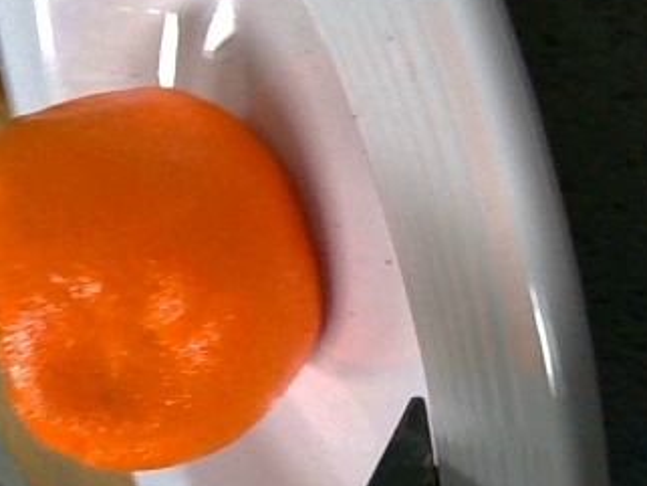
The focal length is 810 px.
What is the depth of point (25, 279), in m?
0.128
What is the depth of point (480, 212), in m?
0.063
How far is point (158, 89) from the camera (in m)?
0.150
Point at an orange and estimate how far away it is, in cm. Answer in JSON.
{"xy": [136, 243], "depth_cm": 13.0}
